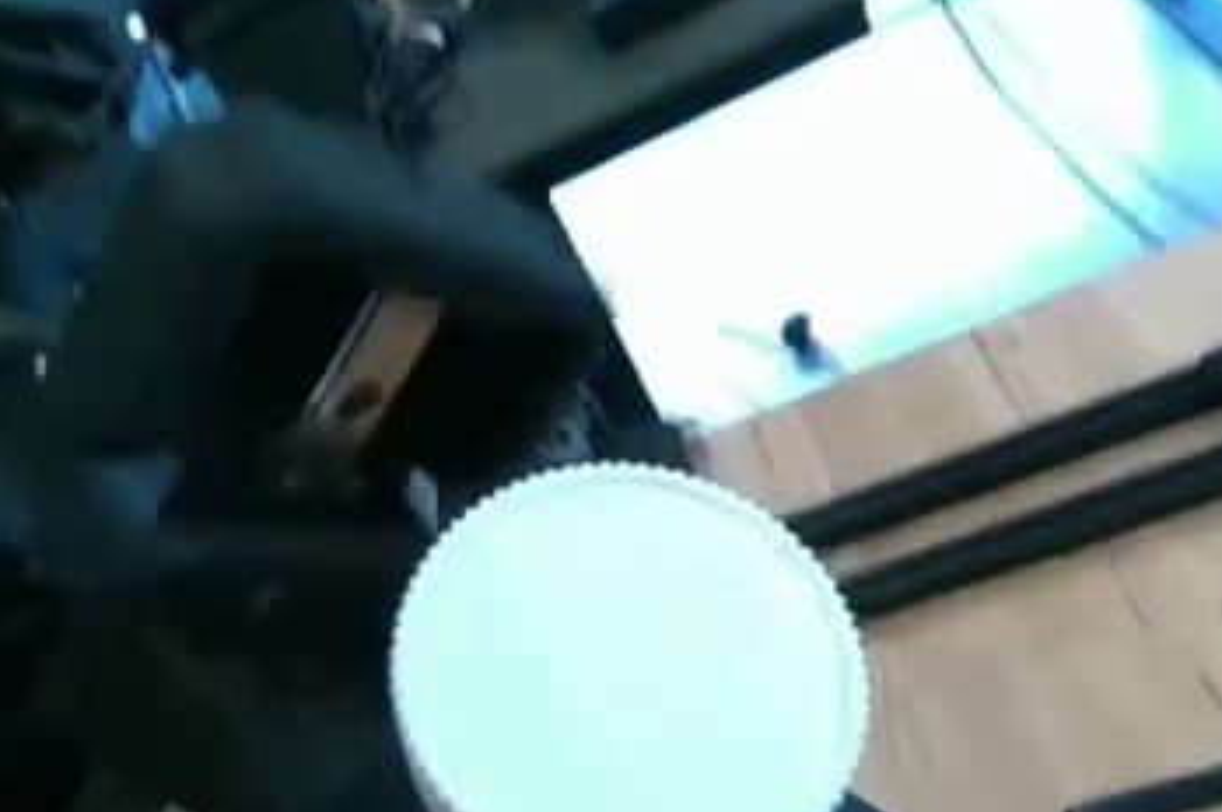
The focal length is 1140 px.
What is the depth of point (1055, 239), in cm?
190.7
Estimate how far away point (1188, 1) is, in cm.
213.0
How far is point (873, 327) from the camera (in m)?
1.97
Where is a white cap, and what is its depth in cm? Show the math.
Position in the image: (628, 656)
Opposite edges: (424, 797), (834, 592)
Span in pixels = √((834 - 424)² + (797 - 592)²) = 458 px
True span ≈ 2.8 cm
Distance = focal length × true span / span in pixels = 1140 × 2.8 / 458 = 7.0 cm
